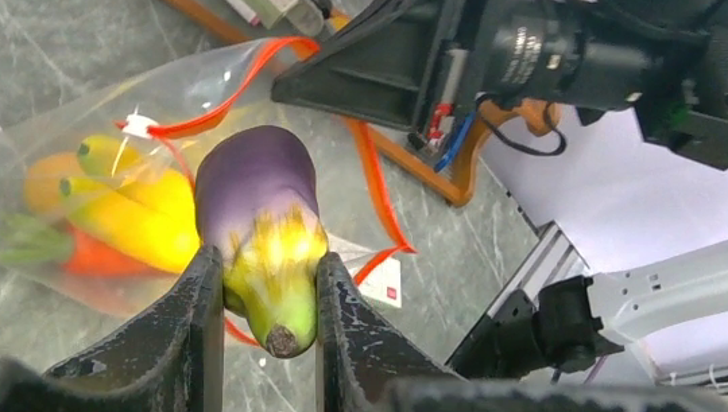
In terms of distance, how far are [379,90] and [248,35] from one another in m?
0.413

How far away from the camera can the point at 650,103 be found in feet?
1.133

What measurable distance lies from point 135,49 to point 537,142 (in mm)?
586

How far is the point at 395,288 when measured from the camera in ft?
2.040

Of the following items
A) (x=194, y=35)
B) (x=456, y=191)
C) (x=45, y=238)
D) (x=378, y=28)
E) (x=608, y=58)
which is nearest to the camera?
(x=378, y=28)

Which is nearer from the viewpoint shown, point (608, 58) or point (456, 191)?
point (608, 58)

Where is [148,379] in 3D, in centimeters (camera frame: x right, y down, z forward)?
(-2.5, 2.0, 6.5)

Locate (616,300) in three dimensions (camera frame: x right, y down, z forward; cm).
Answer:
(24.8, 9.3, 60.5)

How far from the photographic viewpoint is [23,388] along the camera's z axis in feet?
0.106

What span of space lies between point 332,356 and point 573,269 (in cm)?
91.5

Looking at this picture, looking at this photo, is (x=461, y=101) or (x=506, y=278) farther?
(x=506, y=278)

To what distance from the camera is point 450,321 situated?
0.707 metres

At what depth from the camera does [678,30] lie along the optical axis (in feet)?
1.000

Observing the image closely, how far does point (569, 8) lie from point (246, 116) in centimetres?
18.4

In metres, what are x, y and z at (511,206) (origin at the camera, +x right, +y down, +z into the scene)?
(0.219, 0.000, 0.905)

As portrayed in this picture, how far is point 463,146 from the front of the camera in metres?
0.829

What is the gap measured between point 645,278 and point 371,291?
0.265 m

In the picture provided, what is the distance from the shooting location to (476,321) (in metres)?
0.737

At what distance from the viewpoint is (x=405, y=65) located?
0.316m

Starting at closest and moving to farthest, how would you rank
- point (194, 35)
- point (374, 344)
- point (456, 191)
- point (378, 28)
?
point (374, 344), point (378, 28), point (194, 35), point (456, 191)

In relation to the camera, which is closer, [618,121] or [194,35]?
[194,35]

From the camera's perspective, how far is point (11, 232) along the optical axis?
16.48 inches

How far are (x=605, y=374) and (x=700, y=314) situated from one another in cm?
29.9
